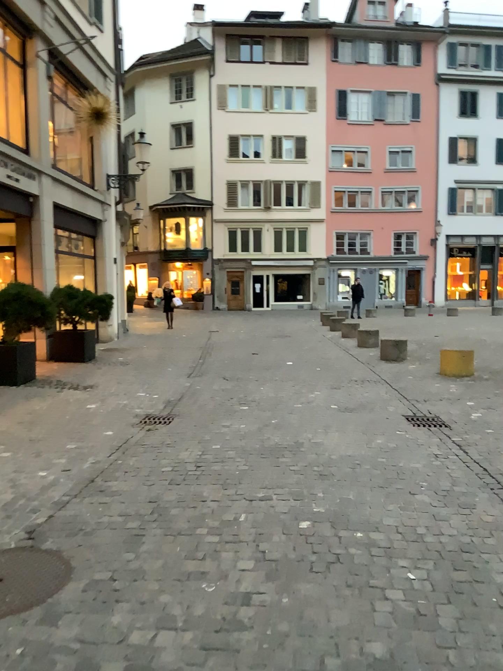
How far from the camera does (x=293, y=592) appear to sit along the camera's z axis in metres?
2.56

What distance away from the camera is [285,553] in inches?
117

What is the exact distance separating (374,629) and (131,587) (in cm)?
114

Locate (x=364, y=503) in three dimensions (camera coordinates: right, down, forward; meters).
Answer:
(0.75, 1.15, 3.67)

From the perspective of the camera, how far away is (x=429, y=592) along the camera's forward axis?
8.37ft

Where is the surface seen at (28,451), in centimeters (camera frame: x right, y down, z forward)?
(-197, 109, 497)

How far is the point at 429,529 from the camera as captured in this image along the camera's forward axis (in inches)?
128

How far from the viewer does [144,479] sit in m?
4.25

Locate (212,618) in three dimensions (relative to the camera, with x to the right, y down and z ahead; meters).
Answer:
(-0.16, 1.23, 2.37)

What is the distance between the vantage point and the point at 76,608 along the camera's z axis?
8.23 feet

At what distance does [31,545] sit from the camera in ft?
10.5

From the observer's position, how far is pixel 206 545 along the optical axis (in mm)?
3086

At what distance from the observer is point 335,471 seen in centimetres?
432

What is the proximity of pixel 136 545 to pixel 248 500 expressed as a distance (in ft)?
2.91
